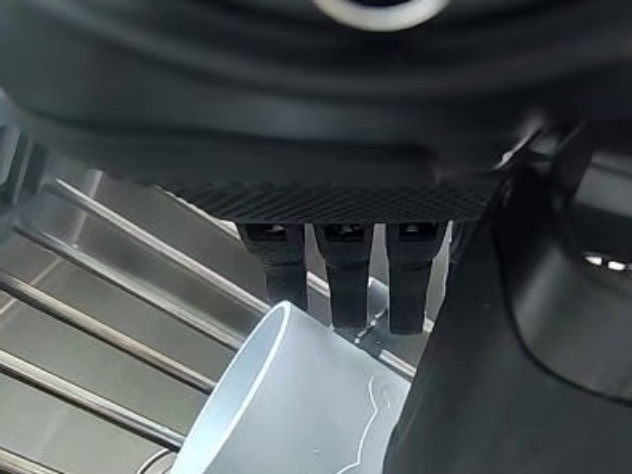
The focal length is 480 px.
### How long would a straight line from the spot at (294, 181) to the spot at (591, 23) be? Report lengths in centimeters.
3.6 centimetres

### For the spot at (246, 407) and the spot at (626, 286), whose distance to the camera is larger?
the spot at (246, 407)

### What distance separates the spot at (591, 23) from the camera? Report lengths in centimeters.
4.2 centimetres

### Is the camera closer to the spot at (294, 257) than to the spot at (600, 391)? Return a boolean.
false

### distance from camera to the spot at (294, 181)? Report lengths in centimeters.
6.3 centimetres

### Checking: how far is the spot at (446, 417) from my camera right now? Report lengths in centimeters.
6.4 centimetres

